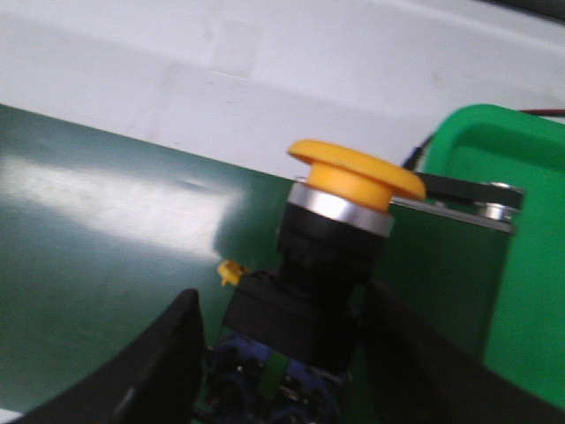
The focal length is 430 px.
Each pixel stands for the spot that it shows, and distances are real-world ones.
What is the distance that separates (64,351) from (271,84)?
8.07 inches

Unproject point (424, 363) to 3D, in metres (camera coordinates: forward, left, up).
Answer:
(0.076, -0.024, -0.028)

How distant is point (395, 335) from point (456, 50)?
0.288m

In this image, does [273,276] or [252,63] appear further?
[252,63]

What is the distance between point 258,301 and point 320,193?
0.030 metres

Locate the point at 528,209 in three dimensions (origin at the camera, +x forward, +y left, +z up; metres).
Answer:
(0.312, -0.174, -0.005)

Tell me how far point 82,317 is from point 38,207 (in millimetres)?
60

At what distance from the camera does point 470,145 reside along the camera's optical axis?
0.307 meters

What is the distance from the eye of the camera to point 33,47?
29.3 centimetres

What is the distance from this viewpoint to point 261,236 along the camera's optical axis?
22.9cm

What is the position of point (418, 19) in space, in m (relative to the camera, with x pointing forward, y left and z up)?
(0.318, -0.097, 0.133)

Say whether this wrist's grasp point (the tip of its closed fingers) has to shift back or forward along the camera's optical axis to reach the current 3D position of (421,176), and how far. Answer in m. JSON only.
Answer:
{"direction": "forward", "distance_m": 0.091}

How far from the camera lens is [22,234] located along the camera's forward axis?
0.713 feet

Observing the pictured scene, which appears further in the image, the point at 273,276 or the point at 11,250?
the point at 11,250

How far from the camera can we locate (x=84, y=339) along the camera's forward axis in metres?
0.217

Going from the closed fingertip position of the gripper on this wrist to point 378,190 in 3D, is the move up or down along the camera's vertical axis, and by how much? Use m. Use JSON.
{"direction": "up", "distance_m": 0.035}

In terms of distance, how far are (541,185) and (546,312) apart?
9.0 centimetres

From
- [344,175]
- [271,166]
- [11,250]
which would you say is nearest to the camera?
[344,175]

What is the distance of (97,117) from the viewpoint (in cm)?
29.0

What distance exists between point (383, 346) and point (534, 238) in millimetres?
270

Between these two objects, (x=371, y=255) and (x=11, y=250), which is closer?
(x=371, y=255)

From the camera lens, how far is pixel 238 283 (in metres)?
0.109

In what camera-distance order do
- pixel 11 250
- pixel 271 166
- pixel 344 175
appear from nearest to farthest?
pixel 344 175, pixel 11 250, pixel 271 166

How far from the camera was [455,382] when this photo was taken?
0.070 m

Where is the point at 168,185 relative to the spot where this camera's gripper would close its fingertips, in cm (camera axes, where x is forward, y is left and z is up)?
(10.8, 6.2, 4.1)

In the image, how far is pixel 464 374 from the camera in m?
0.073

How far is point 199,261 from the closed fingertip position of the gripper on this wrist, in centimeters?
11.7
